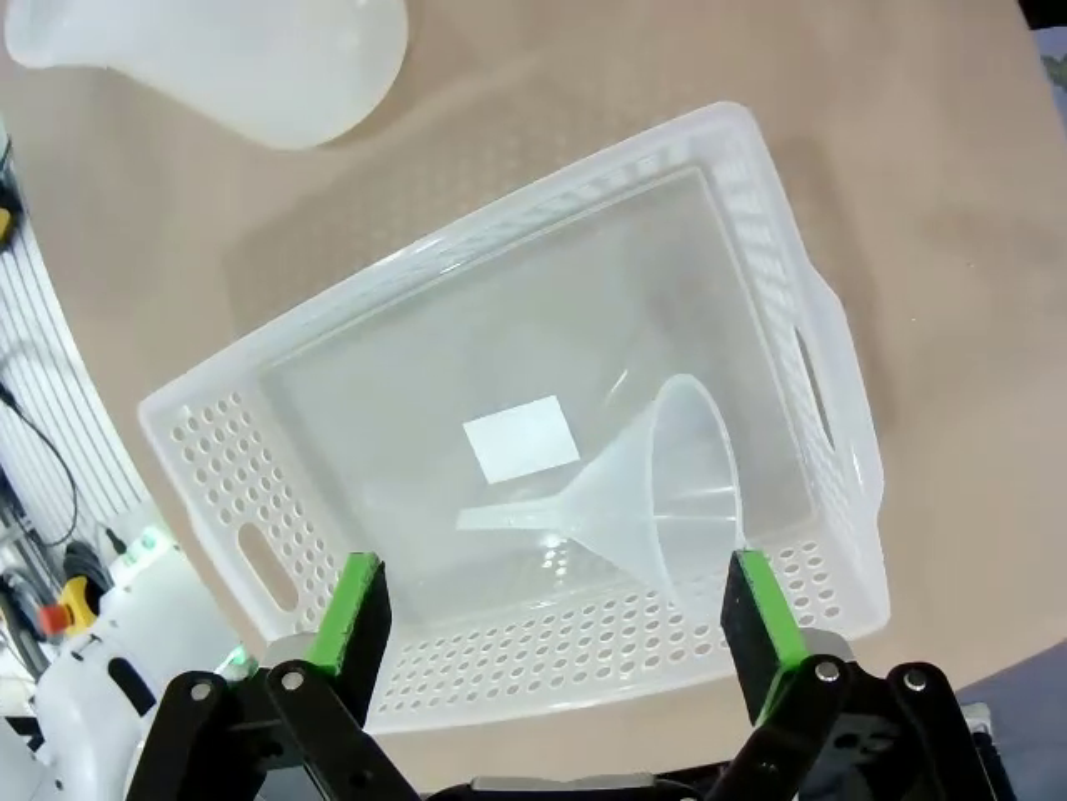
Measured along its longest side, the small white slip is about 5.1 centimeters.
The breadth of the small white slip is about 3.5 centimeters.
